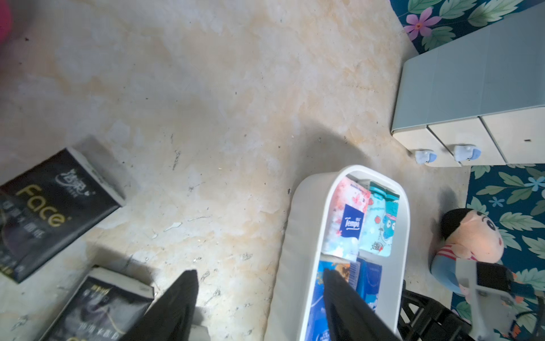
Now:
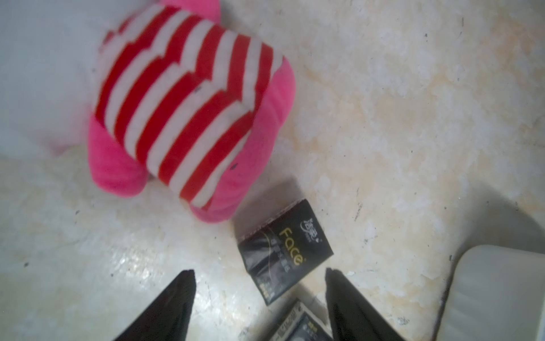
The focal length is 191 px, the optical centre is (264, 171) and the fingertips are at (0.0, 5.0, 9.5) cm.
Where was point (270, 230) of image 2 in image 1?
[2, 193]
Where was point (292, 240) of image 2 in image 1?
[41, 198]
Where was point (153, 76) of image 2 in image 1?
out of view
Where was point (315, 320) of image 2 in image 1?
[107, 281]
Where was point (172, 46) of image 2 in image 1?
out of view
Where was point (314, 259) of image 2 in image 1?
[84, 215]
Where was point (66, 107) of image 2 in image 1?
out of view
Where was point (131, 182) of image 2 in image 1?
out of view
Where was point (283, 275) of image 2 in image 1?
[33, 243]
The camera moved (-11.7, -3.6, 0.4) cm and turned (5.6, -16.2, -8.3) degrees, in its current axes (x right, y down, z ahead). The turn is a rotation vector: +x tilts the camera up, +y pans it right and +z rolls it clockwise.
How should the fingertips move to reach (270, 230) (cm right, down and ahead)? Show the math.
In image 1: (2, 193)
Lens distortion: small
Without the rotation = (2, 193) rotated by (-5.6, 16.2, 8.3) degrees = (114, 179)
Disparity in x = 114 - 270 = -156 px
Pixels from centre = 114 - 264 = -150 px
Depth = (focal length * move right - pixels from centre * move ahead) / disparity = (191 * (-11.7) - (-150) * 0.4) / (-156) = (-2234.7 - (-60)) / (-156) = -2174.7 / (-156) = 13.9 cm
Right of the camera ≈ 0.5 cm
Down from the camera ≈ 4.1 cm
From the fingertips = (right, down, depth) - fingertips = (0.5, 4.1, 13.9) - (0.0, 5.0, 9.5) = (0.5, -0.9, 4.4) cm
If I closed now, would that point be between the fingertips? no
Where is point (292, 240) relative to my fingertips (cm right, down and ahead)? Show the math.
In image 1: (41, 198)
Lens distortion: small
Without the rotation = (41, 198) rotated by (-5.6, 16.2, 8.3) degrees = (135, 187)
Disparity in x = 135 - 292 = -157 px
Pixels from centre = 135 - 264 = -129 px
Depth = (focal length * move right - pixels from centre * move ahead) / disparity = (191 * (-11.7) - (-129) * 0.4) / (-157) = (-2234.7 - (-51.6)) / (-157) = -2183.1 / (-157) = 13.9 cm
Right of the camera ≈ 2.0 cm
Down from the camera ≈ 4.7 cm
From the fingertips = (right, down, depth) - fingertips = (2.0, 4.7, 13.9) - (0.0, 5.0, 9.5) = (2.0, -0.3, 4.4) cm
If I closed now, would that point be between the fingertips? no
